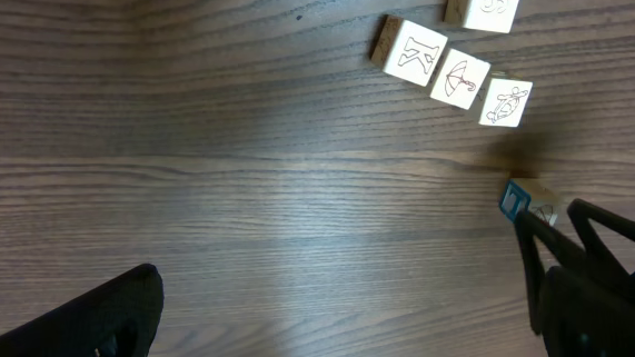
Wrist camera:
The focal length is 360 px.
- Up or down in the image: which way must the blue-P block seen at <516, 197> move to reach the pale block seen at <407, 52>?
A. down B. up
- B
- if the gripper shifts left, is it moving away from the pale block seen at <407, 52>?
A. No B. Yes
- B
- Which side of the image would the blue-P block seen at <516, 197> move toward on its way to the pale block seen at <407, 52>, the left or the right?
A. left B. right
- A
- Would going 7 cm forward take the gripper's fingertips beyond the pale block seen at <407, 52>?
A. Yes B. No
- B
